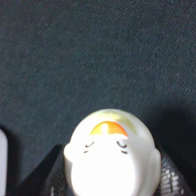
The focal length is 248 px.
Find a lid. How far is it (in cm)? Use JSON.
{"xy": [112, 157], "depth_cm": 9.1}
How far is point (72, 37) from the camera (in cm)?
19.0
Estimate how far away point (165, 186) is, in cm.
10.9
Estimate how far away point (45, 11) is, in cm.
18.7
